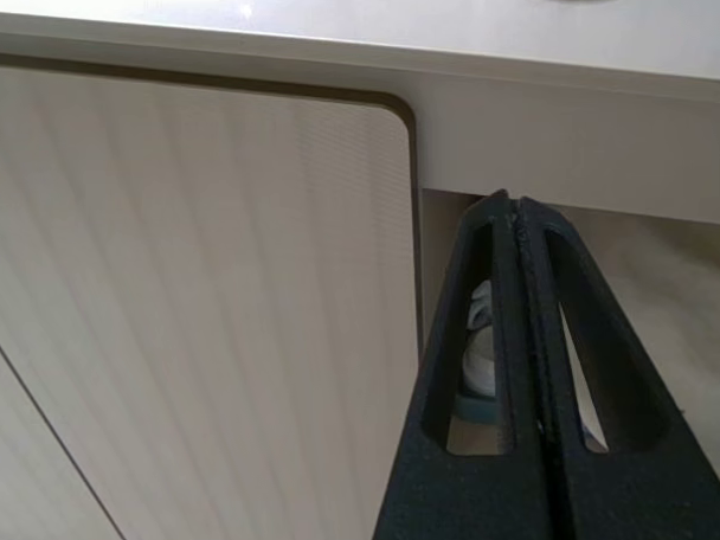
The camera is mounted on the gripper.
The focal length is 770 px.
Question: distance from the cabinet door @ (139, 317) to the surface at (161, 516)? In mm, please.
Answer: They're about 389 millimetres apart.

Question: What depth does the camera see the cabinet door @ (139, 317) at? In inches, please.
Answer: It's 26.2 inches away.

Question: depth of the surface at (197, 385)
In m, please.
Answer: 0.722 metres or so.

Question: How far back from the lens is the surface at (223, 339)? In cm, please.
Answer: 65.8 centimetres, roughly.

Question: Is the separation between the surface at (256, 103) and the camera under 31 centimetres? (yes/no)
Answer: No.

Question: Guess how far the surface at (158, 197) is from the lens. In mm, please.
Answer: 555 millimetres from the camera.

